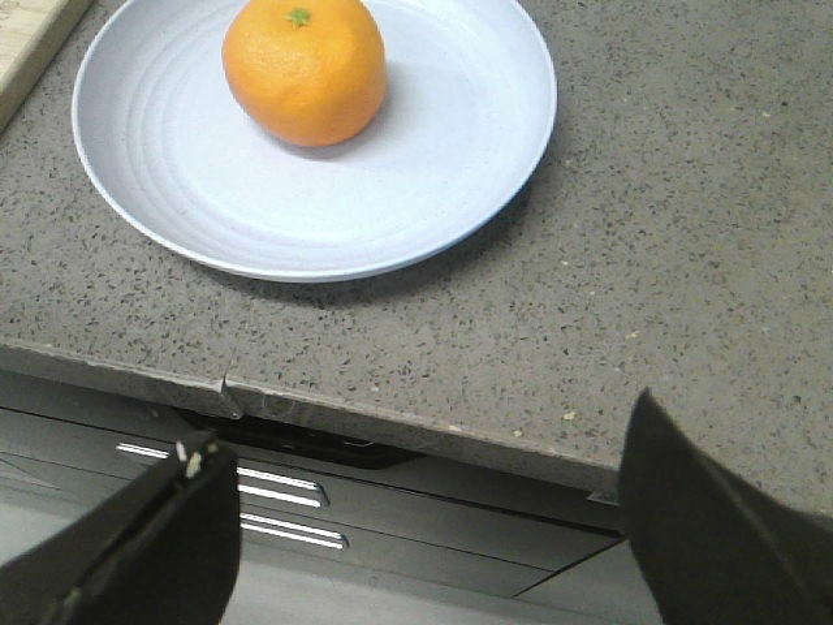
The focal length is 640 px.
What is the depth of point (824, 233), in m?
0.30
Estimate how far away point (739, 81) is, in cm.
35.3
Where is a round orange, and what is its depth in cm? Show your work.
Location: (302, 59)
Opposite edges: (225, 72), (385, 72)
Size in pixels = 385 - 225 = 160 px
True size ~ 7.2 cm
Distance = focal length * true size / size in pixels = 640 * 7.2 / 160 = 28.8 cm
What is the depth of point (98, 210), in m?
0.31
